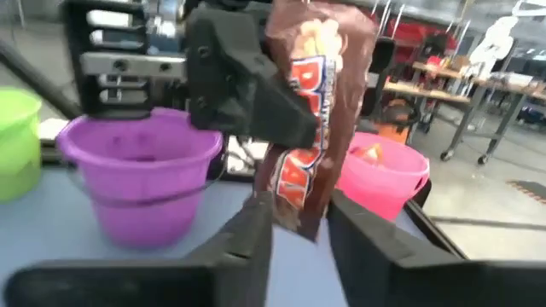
Input: What depth does the camera see the brown candy bar at pixel (321,32) at? Roughly is fine.
Output: 0.10 m
Input: Operator question: how far should I jog the arm left/right and up/down to center on the brown candy bar at pixel (321,32)? Roughly is fine.
Output: right by 0.01 m, up by 0.06 m
